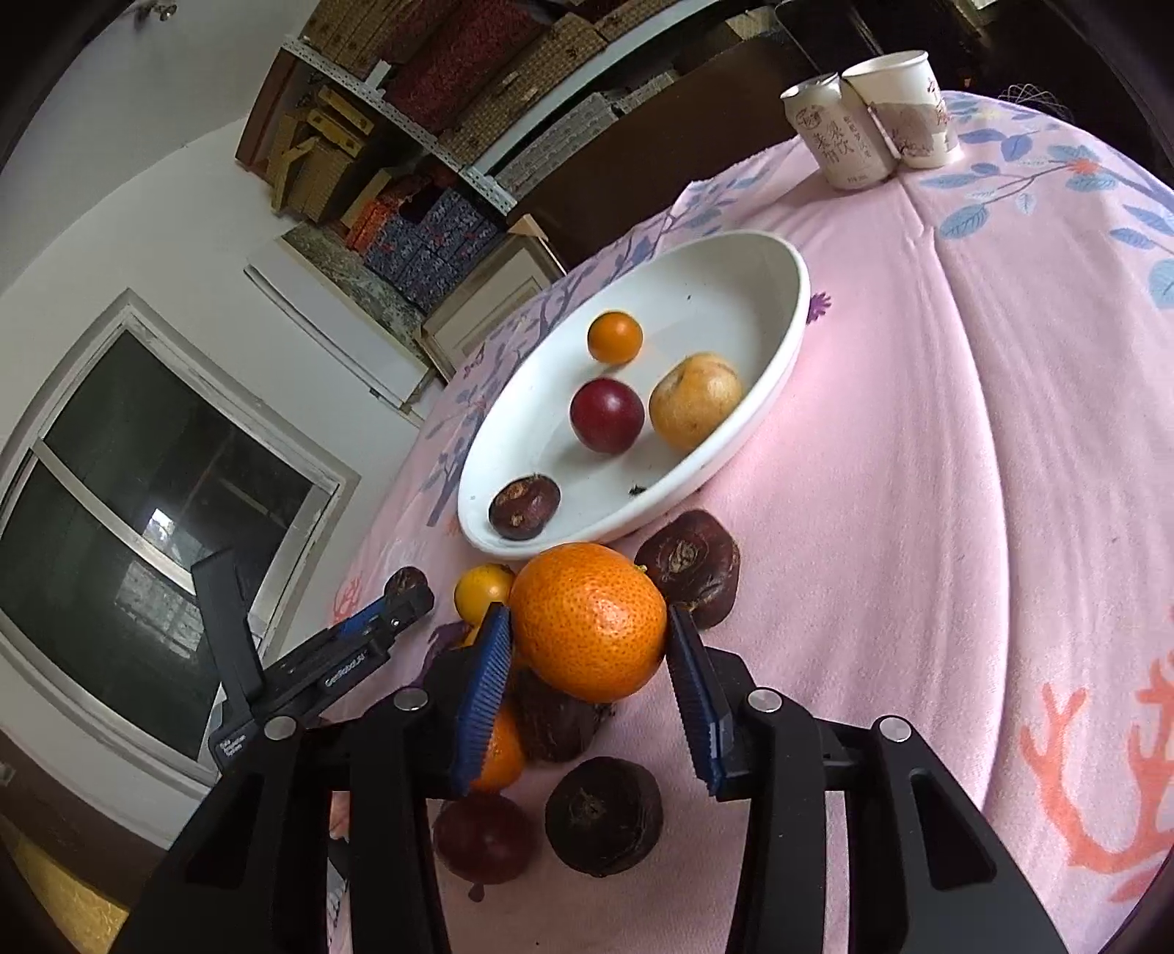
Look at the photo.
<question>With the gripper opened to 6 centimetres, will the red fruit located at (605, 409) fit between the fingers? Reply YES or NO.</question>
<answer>YES</answer>
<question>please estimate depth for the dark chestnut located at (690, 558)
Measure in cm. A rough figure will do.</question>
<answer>15 centimetres</answer>
